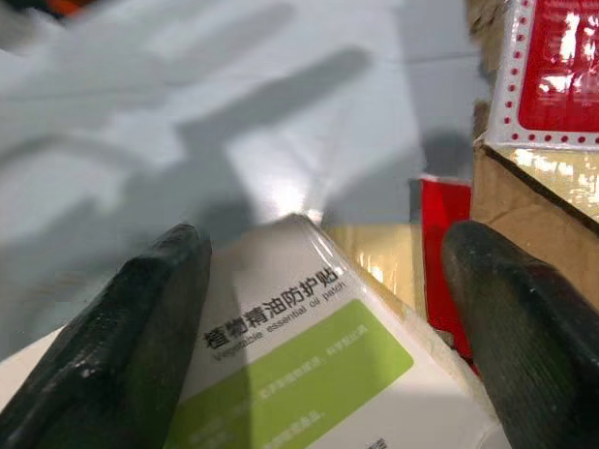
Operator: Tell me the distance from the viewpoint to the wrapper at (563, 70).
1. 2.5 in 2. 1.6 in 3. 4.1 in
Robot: 3.
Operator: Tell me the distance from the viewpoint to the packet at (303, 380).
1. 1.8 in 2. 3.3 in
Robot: 2.
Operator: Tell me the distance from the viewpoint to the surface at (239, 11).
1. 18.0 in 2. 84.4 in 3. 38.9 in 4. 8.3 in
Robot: 4.
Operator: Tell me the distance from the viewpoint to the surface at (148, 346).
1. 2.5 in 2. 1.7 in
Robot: 1.
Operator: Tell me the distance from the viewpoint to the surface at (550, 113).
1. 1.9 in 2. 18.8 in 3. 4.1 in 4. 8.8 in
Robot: 3.
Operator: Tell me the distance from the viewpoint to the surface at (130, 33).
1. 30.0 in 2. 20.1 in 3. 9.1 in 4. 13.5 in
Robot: 3.
